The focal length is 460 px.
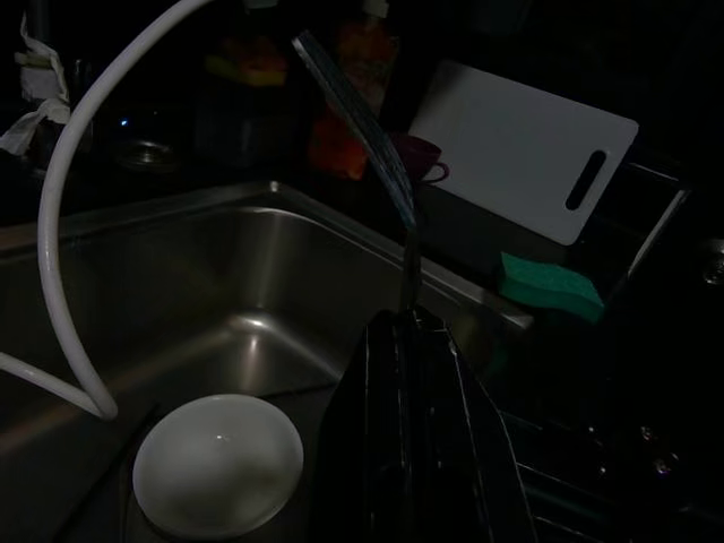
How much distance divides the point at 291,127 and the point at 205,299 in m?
0.252

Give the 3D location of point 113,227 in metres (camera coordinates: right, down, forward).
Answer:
(-0.229, -0.035, 0.412)

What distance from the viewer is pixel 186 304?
519 mm

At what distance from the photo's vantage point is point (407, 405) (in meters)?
0.072

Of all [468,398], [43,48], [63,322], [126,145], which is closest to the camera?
[468,398]

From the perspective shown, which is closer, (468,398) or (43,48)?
(468,398)

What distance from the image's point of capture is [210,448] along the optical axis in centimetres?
44.8

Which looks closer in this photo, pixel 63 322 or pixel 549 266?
pixel 63 322

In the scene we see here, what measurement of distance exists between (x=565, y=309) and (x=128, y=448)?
46.0 centimetres

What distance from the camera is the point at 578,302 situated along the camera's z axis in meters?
0.491

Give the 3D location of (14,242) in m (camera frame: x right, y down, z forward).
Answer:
(-0.267, -0.018, 0.344)

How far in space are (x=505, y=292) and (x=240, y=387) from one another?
1.035 ft

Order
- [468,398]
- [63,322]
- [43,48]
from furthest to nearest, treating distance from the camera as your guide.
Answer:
1. [43,48]
2. [63,322]
3. [468,398]

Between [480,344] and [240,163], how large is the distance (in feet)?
1.168

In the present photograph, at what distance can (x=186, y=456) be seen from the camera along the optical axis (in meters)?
0.433

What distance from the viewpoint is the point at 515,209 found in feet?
2.282

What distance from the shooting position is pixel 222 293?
561mm

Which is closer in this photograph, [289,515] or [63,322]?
[63,322]

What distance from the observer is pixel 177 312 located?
0.512m

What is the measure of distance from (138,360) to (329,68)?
0.484 m

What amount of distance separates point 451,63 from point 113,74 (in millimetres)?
539

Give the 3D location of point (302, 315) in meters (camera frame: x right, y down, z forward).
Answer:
(-0.084, 0.062, 0.594)

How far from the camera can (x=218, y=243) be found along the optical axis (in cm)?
52.4
